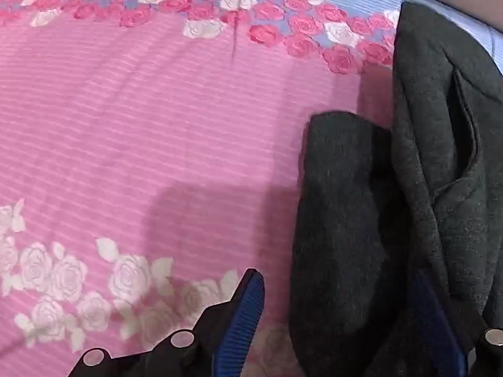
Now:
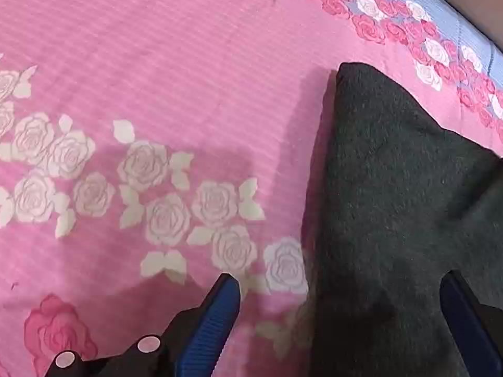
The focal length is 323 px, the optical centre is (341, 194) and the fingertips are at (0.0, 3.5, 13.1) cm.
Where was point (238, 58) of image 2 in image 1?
[202, 142]
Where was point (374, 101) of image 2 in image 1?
[341, 164]
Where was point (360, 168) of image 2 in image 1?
[340, 236]
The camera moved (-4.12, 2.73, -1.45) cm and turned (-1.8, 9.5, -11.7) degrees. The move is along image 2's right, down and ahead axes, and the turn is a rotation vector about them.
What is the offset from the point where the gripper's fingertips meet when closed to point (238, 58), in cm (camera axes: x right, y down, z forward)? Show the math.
In image 1: (202, 142)
Lens distortion: significant, but it mostly cancels in the depth
With the camera's turn undone = (202, 142) rotated by (1.8, -9.5, 11.7) degrees = (149, 91)
Parallax in x = 149 - 238 = -89 px
Pixels from centre = 149 - 341 = -192 px
Depth = (focal length * move right - pixels from centre * move ahead) / parallax = (323 * (-4.12) - (-192) * (-1.45)) / (-89) = (-1330.76 - 278.4) / (-89) = -1609.16 / (-89) = 18.1 cm
Right of the camera: about -6.4 cm
Down from the camera: about -8.5 cm
Offset = (right, down, depth) - fingertips = (-6.4, -8.5, 18.1) - (0.0, 3.5, 13.1) = (-6.4, -12.0, 5.0) cm
Between the fingers? no
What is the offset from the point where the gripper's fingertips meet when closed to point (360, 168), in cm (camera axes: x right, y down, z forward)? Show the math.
In image 1: (340, 236)
Lens distortion: small
With the camera's turn undone = (340, 236) rotated by (1.8, -9.5, 11.7) degrees = (279, 220)
Parallax in x = 279 - 360 = -81 px
Pixels from centre = 279 - 341 = -62 px
Depth = (focal length * move right - pixels from centre * move ahead) / parallax = (323 * (-4.12) - (-62) * (-1.45)) / (-81) = (-1330.76 - 89.9) / (-81) = -1420.66 / (-81) = 17.5 cm
Right of the camera = (x - centre x) * depth / focal length = (360 - 341) * 17.5 / 323 = 1.0 cm
Down from the camera = (y - centre y) * depth / focal length = (168 - 194) * 17.5 / 323 = -1.4 cm
Offset = (right, down, depth) - fingertips = (1.0, -1.4, 17.5) - (0.0, 3.5, 13.1) = (1.0, -4.9, 4.4) cm
Between the fingers? no
